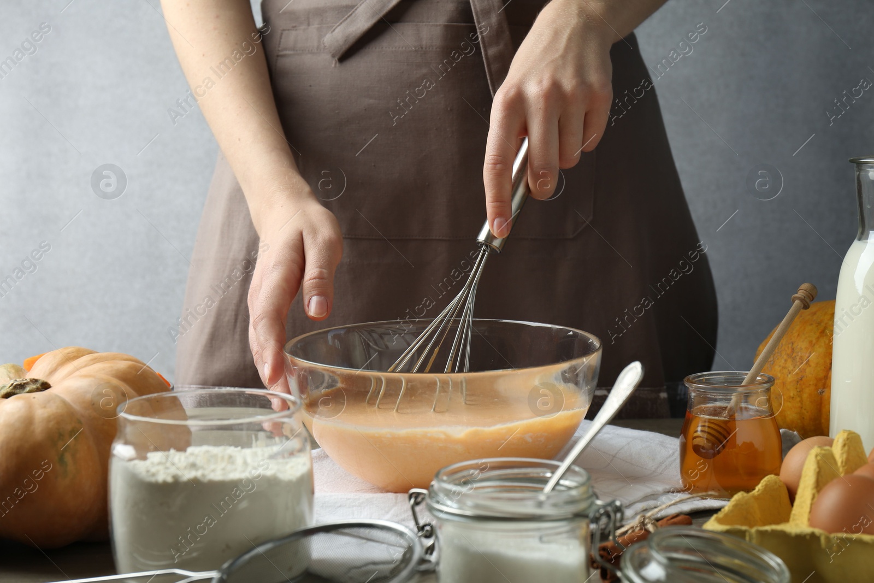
object width the glass bowl of flour near (207, 477): 12 cm
the wooden honey dipper estimated length: 15 cm
camera proximity the orange pumpkin near (803, 371) vs the wooden honey dipper: the wooden honey dipper
